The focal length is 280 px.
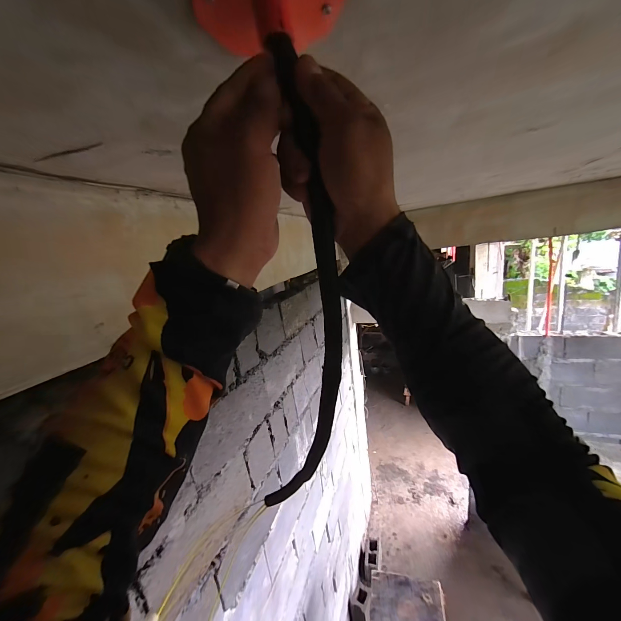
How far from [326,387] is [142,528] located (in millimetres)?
171

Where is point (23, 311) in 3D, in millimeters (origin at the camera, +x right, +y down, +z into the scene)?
(-496, 2, 475)

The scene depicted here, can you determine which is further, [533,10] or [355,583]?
[355,583]

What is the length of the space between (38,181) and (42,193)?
21 mm

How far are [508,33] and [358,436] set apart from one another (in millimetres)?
2556

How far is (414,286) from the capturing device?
208 millimetres

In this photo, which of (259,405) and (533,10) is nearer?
(533,10)

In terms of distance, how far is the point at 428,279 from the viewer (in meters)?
0.209

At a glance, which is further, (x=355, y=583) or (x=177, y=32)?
(x=355, y=583)

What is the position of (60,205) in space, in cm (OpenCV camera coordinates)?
(-45.1, -19.0, 49.6)

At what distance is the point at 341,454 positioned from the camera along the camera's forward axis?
6.364 feet

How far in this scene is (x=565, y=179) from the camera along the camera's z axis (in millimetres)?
1233

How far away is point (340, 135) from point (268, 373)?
1.000 meters

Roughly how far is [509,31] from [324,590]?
84.59 inches

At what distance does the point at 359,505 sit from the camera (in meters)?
2.354

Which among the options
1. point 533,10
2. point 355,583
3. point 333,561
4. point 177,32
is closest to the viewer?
point 177,32

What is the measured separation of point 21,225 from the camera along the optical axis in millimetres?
461

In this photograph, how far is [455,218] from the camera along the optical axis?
1.764 meters

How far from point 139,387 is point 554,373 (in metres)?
2.522

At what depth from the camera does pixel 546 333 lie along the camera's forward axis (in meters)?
1.871

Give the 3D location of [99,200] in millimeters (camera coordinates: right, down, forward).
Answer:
(-420, -220, 549)

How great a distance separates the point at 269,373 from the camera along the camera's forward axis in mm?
1097

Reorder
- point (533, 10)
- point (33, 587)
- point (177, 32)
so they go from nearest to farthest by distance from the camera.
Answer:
point (33, 587)
point (177, 32)
point (533, 10)
